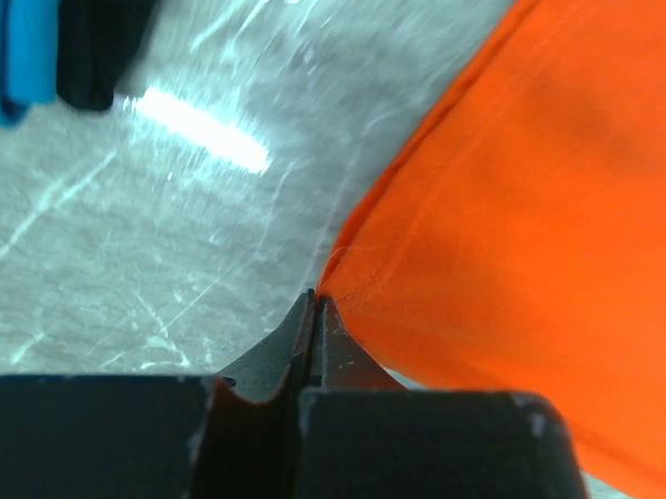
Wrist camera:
- Range to the point at (501, 382)? Tell me briefly.
- Looks like 20.0 centimeters.
- How far is the point at (407, 54) located from the point at (522, 457)? Answer in a sentence.
- I get 14.5 centimeters.
- how far is the point at (177, 103) from the point at (664, 497) in real life
Tell me briefly.
- 30.8 centimeters or so.
- depth of the point at (407, 54)
Tell me briefly.
- Roughly 14.8 centimeters from the viewpoint.
- Give the depth of the point at (345, 375) relative to the camera. Tell me briefly.
- 8.0 centimeters.
- Let me check the distance from the point at (345, 375) to the point at (647, 8). Answer in a sentence.
- I'd say 15.6 centimeters.
- What distance is the point at (177, 103) from the camera at? Tell me briefly.
- Looks like 15.4 centimeters.
- I'd like the distance from the camera to the point at (664, 497). Answer in a sentence.
- The camera is 22.7 centimeters from the point at (664, 497).
